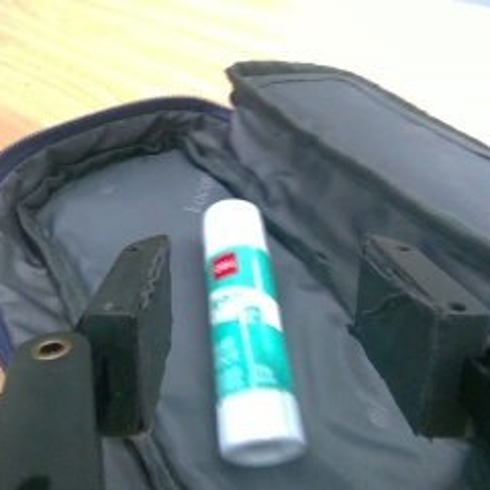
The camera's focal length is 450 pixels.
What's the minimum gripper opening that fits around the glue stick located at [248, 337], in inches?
0.9 in
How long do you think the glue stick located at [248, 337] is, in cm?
9.9 cm
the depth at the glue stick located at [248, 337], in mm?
143 mm
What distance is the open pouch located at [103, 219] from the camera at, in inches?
8.3 in
